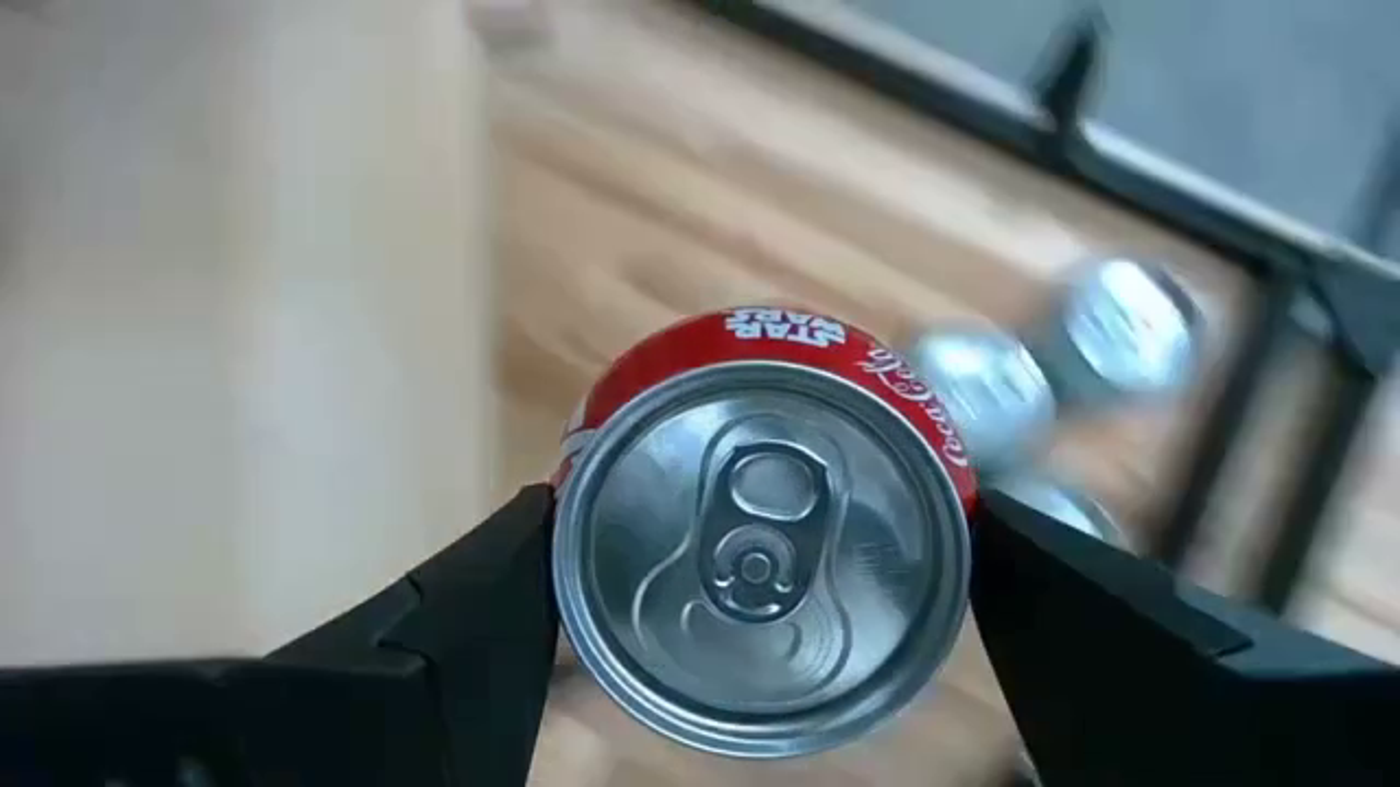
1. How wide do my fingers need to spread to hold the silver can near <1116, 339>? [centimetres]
6.7 centimeters
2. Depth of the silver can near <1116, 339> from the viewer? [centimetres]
28.2 centimeters
